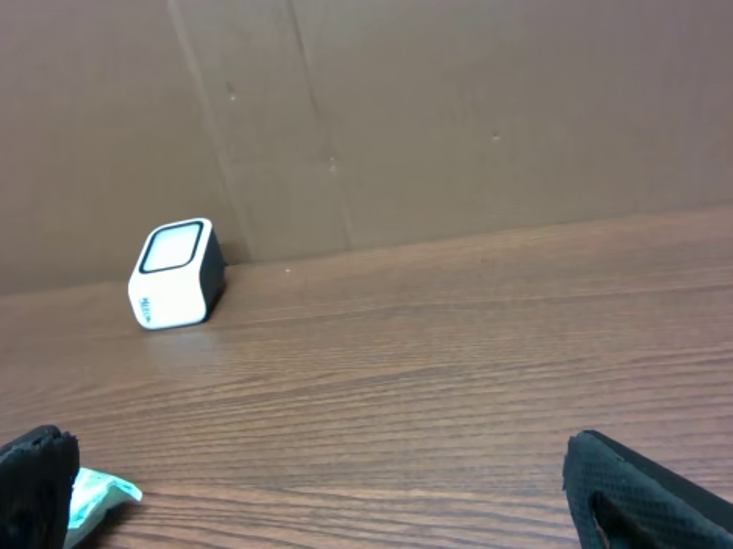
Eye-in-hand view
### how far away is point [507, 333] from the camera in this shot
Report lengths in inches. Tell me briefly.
Looking through the camera, point [507, 333] is about 16.8 in away.

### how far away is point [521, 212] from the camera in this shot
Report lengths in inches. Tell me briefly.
Looking through the camera, point [521, 212] is about 23.7 in away.

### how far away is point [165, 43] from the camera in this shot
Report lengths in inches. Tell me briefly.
Looking through the camera, point [165, 43] is about 22.4 in away.

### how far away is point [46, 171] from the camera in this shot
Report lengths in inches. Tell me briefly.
Looking through the camera, point [46, 171] is about 27.2 in away.

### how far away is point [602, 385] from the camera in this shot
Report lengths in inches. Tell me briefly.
Looking through the camera, point [602, 385] is about 13.9 in away.

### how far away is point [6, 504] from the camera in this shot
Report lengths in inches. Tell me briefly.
Looking through the camera, point [6, 504] is about 2.8 in away.

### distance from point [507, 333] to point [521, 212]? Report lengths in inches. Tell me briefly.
The direct distance between point [507, 333] and point [521, 212] works out to 8.8 in.

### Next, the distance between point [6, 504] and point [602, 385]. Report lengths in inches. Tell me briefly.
A straight line from point [6, 504] to point [602, 385] would be 14.1 in long.

